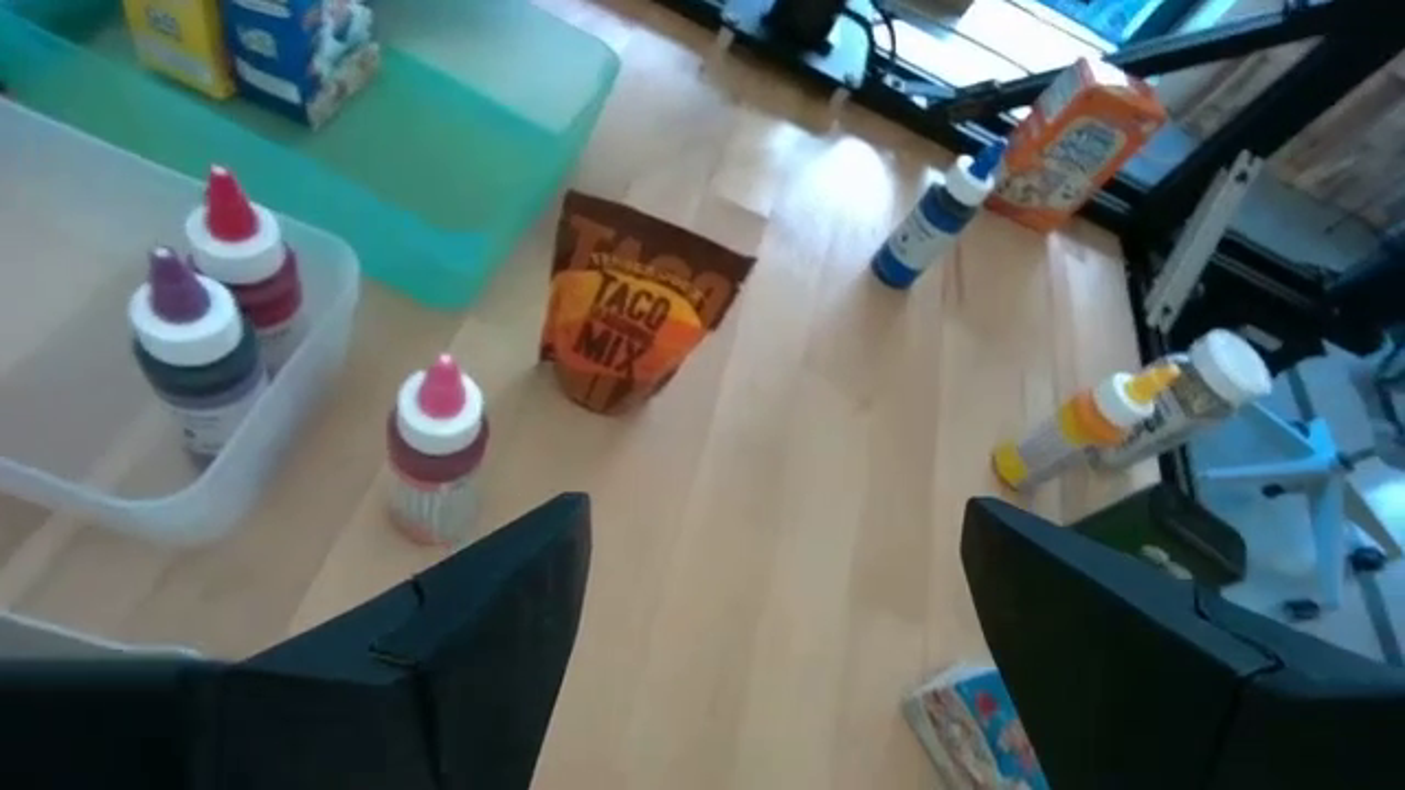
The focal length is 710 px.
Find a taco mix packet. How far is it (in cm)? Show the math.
Location: (646, 277)
Edge pixels: (552, 285), (699, 343)
Apparent span = sqrt((699 - 552)**2 + (343 - 285)**2) = 158 px
Actual span ~ 7.0 cm
Distance = focal length * actual span / apparent span = 710 * 7.0 / 158 = 31.5 cm
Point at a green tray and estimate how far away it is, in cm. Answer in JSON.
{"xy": [431, 172], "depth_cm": 40.7}
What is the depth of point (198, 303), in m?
0.22
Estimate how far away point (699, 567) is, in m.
0.34
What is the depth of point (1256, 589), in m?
1.71
